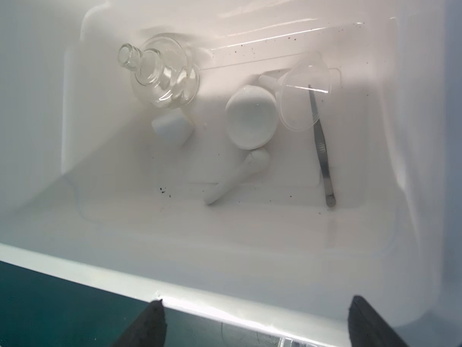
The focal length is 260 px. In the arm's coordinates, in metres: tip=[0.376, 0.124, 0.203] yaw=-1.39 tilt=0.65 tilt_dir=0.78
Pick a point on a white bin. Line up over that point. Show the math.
White bin: at (93, 212)
Going straight down, the gripper lands at: (271, 285)
Gap right in the picture ≈ -0.220 m
Gap up in the picture ≈ 0.017 m
Picture right, in the arm's axes = (cos(yaw), sin(yaw)) = (cos(-1.39), sin(-1.39)) = (0.180, -0.984)
Picture up, in the arm's axes = (-sin(yaw), cos(yaw)) = (0.984, 0.180)
Move = gap right · picture right + gap up · picture up = -0.220 · (0.180, -0.984) + 0.017 · (0.984, 0.180) = (-0.023, 0.220) m
New position = tip + move = (0.376, 0.124) + (-0.023, 0.220) = (0.353, 0.344) m
Length of the move = √((-0.023)² + 0.220²) = 0.221 m
Lined up before the move (within 0.02 m)? 0.221 ≥ 0.02, so no
